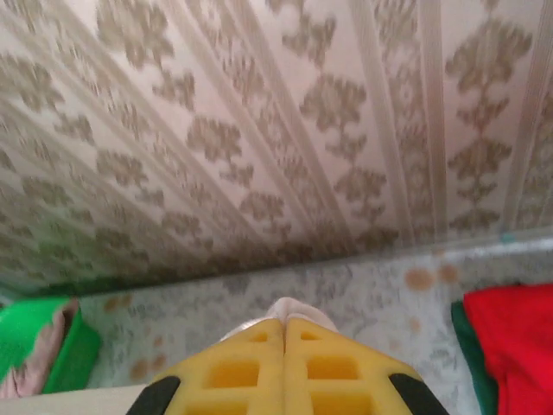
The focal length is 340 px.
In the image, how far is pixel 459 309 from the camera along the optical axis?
1.355ft

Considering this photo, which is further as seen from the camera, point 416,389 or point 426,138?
point 426,138

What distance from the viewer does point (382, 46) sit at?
0.958 ft

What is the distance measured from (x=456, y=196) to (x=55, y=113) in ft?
1.635

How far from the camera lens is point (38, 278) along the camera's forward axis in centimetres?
72.8

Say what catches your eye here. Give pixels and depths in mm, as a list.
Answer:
- dark green t-shirt (467, 346): 398 mm

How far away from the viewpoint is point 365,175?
1.393 ft

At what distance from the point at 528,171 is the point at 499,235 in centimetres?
12.8

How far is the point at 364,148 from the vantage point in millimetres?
388

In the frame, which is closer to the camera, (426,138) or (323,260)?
(426,138)

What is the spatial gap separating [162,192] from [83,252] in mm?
271

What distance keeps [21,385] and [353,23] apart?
83.0 cm

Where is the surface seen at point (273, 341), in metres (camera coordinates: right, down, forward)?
(-0.001, 0.031, 0.077)

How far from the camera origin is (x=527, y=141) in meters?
0.368

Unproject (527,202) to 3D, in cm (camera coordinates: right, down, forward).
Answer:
(33.7, -0.6, 45.2)

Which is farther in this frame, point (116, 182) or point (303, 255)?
point (303, 255)

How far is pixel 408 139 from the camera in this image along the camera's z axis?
1.229 feet

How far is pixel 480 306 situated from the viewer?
0.380 m
